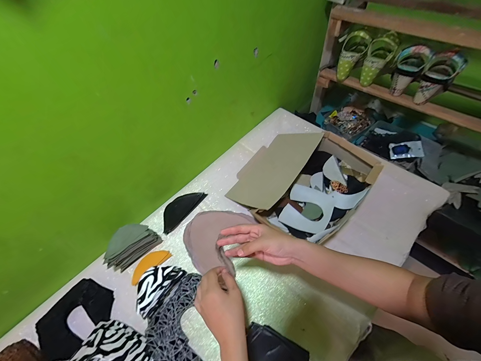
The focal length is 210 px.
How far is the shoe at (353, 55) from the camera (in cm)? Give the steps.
Edge pixels: (364, 29), (337, 80)
Actual size parallel to the image plane: about 19.9 cm
Size in pixels = sqrt((364 - 337)^2 + (80 - 29)^2) = 58 px
Depth = focal length * actual size / size in pixels = 210 * 19.9 / 58 = 72.1 cm
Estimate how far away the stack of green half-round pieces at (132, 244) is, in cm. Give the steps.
Edge pixels: (103, 263), (150, 229)
Actual size parallel to the image plane: about 15.4 cm
Size in pixels = sqrt((150 - 103)^2 + (263 - 229)^2) = 58 px
Depth = focal length * actual size / size in pixels = 210 * 15.4 / 58 = 55.8 cm
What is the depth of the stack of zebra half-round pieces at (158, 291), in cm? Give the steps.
Edge pixels: (178, 267), (138, 314)
Actual size parallel to the image plane: about 14.9 cm
Size in pixels = sqrt((178 - 138)^2 + (314 - 267)^2) = 62 px
Depth = focal length * actual size / size in pixels = 210 * 14.9 / 62 = 50.5 cm
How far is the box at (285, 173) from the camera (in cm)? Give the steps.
Edge pixels: (233, 200), (356, 146)
Actual size parallel to the image plane: about 40.0 cm
Size in pixels = sqrt((356 - 233)^2 + (200 - 146)^2) = 134 px
Depth = focal length * actual size / size in pixels = 210 * 40.0 / 134 = 62.7 cm
